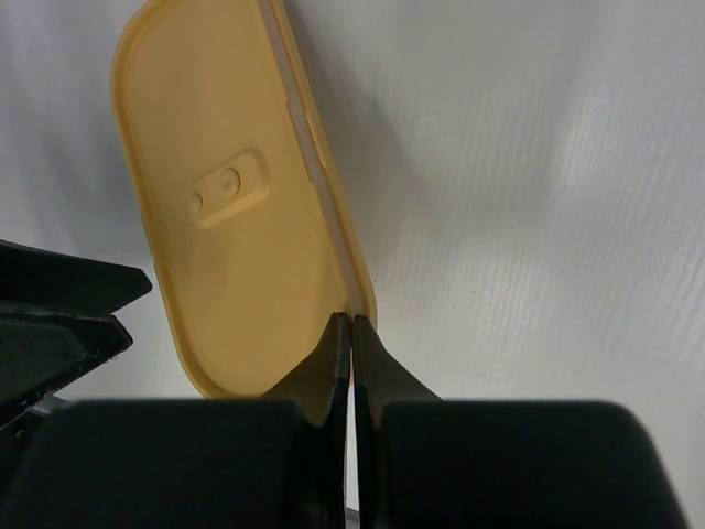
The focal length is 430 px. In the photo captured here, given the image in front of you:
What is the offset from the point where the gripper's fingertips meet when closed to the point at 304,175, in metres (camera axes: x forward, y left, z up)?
(0.010, 0.018, 0.054)

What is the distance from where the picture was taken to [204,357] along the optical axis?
0.634 feet

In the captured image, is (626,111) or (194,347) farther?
(194,347)

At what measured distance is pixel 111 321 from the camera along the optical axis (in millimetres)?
153

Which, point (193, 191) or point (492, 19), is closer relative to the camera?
point (492, 19)

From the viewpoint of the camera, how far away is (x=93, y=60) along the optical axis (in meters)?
0.22

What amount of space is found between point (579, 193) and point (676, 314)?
65 mm

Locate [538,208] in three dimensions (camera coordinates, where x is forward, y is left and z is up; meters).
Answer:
(0.176, -0.074, 0.025)

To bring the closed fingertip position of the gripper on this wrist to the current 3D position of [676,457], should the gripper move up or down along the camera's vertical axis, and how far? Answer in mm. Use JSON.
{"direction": "down", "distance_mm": 68}

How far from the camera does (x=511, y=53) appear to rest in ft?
0.52

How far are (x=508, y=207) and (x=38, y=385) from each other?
186mm

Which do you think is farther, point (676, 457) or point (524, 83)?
point (676, 457)

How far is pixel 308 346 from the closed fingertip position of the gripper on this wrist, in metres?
0.03

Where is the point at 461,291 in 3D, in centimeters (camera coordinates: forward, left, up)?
(20.1, -4.9, -1.0)

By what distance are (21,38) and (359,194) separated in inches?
7.98

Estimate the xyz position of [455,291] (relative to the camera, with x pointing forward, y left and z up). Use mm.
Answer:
(202, -46, -10)

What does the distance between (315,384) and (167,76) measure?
0.17 meters

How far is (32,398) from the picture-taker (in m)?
0.14

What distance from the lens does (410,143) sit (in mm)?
183

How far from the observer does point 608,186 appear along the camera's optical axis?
0.540ft

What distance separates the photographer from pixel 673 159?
15.4 cm

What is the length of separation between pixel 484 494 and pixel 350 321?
110 millimetres

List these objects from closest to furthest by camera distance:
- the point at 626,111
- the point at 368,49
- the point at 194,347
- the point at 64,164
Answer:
the point at 626,111 < the point at 368,49 < the point at 194,347 < the point at 64,164

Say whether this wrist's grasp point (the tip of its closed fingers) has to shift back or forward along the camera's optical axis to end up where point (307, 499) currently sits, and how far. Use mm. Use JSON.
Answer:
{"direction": "back", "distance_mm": 100}

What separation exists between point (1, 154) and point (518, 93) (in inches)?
11.87

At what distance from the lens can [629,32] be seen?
145mm

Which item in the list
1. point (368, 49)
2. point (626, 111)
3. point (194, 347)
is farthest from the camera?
point (194, 347)
